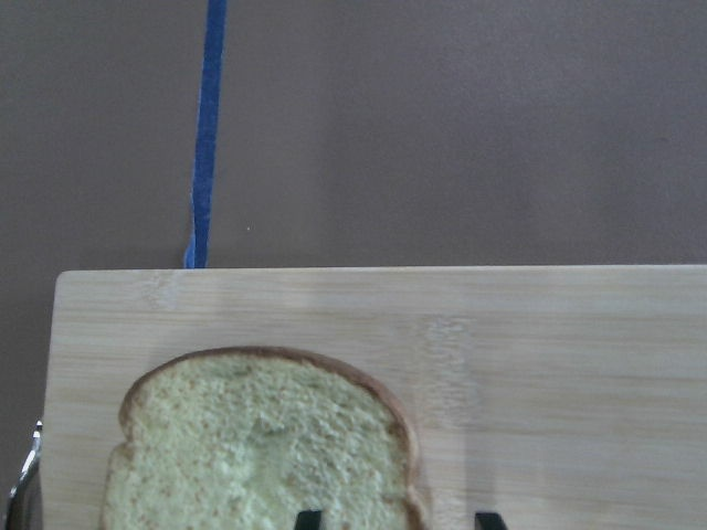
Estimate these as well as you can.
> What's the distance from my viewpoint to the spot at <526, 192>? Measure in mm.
193 mm.
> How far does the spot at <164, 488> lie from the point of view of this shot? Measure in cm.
17.2 cm or so.
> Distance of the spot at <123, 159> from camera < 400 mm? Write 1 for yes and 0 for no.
1
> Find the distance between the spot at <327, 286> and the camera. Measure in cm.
Approximately 18.9 cm.
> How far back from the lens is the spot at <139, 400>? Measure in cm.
17.9 cm or so.
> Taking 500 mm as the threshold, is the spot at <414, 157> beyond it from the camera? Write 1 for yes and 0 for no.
0
